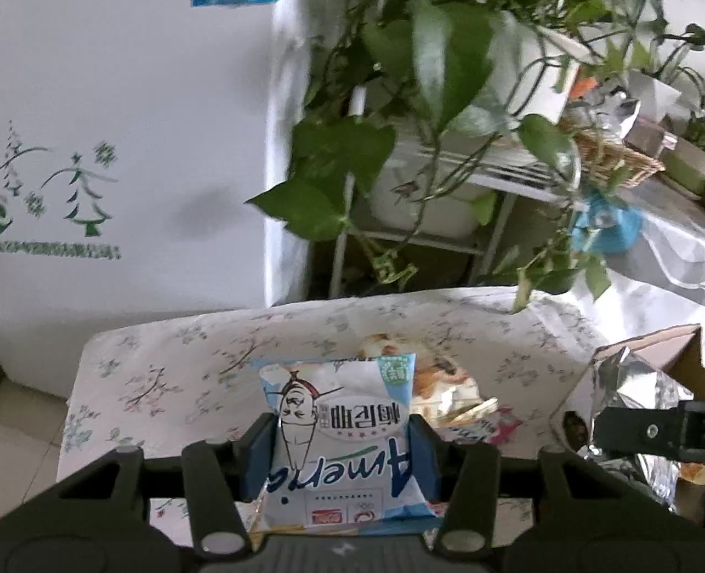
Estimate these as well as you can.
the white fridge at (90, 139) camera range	11.1 in.
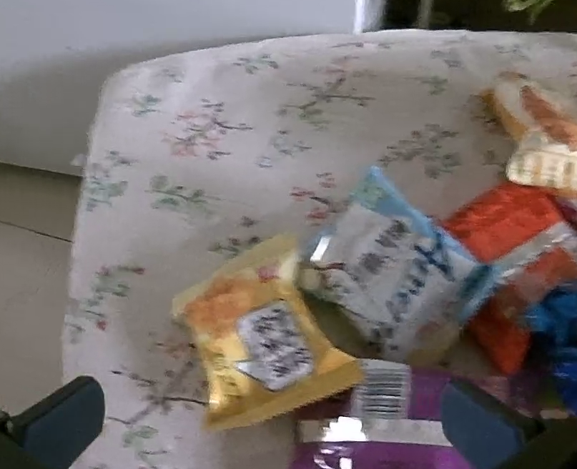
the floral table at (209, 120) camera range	13.0 in.
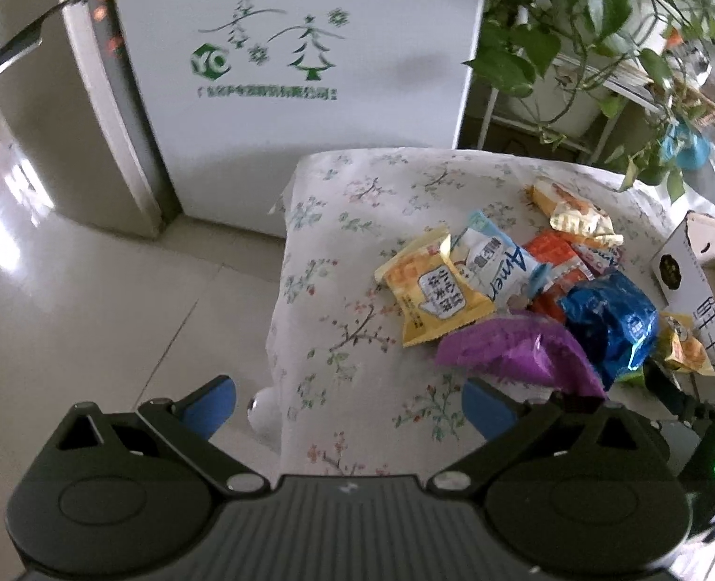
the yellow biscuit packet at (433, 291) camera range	9.5 in.
